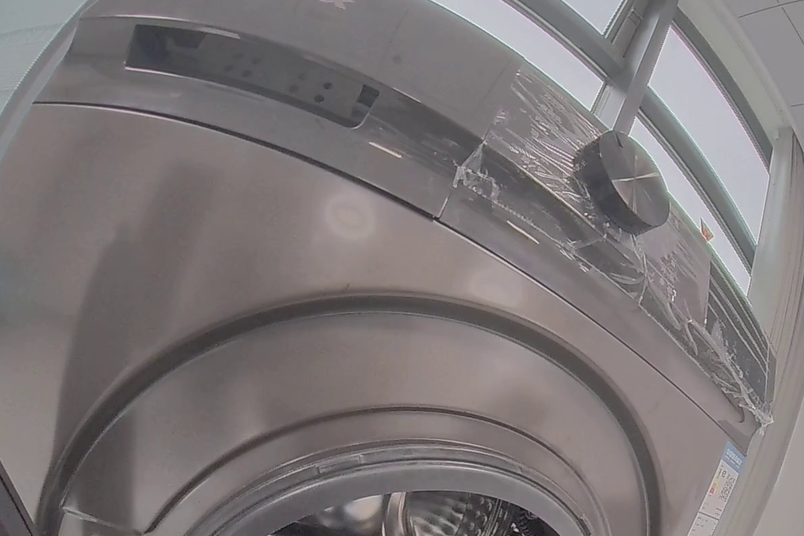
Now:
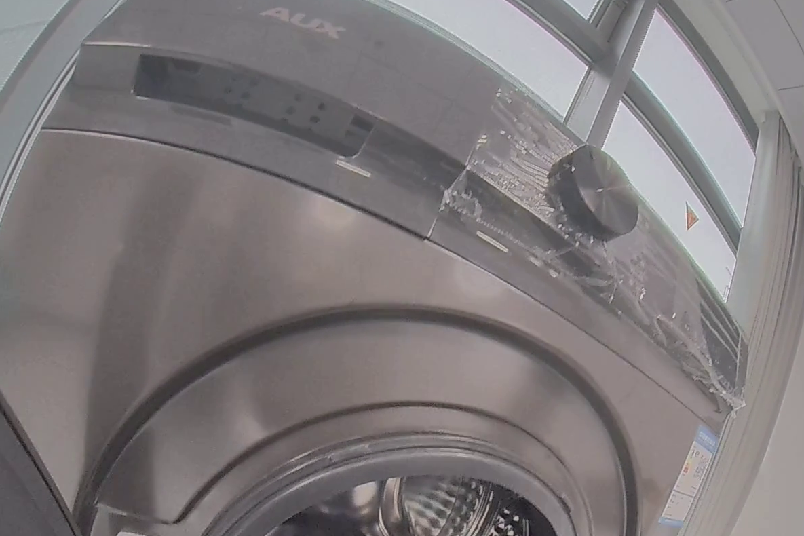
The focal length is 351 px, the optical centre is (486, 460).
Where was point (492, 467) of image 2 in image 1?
[504, 483]
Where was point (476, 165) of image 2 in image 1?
[494, 140]
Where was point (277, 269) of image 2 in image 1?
[264, 246]
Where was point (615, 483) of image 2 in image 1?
[638, 504]
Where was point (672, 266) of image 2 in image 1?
[702, 268]
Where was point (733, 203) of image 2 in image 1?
[748, 219]
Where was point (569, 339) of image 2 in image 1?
[595, 341]
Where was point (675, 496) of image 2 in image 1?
[700, 519]
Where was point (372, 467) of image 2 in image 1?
[371, 478]
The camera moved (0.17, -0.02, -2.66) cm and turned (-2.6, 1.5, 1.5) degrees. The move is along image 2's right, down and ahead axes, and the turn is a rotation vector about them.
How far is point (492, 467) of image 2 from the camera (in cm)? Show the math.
In image 1: (504, 483)
Lens distortion: small
Corrected for the turn = (504, 483) rotated by (2.6, -1.5, -1.5) degrees = (495, 467)
Shift in x = 495 - 492 = 3 px, too small to triangulate
Depth by eye ~ 21.8 cm
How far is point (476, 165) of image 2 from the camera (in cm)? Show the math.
In image 1: (494, 140)
Lens distortion: too large to triangulate
Depth by eye ~ 14.0 cm
